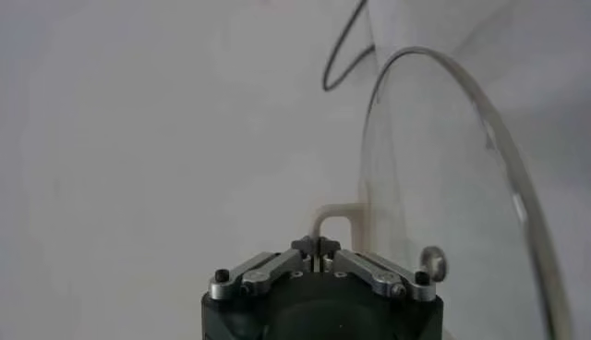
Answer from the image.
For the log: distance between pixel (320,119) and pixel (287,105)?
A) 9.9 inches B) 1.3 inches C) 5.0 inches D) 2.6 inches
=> D
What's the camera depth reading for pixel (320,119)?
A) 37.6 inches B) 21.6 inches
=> B
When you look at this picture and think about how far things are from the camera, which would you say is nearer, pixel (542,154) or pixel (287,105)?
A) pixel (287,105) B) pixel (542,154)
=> B
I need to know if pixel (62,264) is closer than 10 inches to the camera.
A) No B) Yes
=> A
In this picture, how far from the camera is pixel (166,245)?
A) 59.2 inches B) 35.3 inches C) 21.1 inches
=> C
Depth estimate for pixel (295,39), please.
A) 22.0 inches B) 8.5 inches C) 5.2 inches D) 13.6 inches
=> A
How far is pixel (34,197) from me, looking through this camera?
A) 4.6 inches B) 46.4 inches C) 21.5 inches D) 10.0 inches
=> C
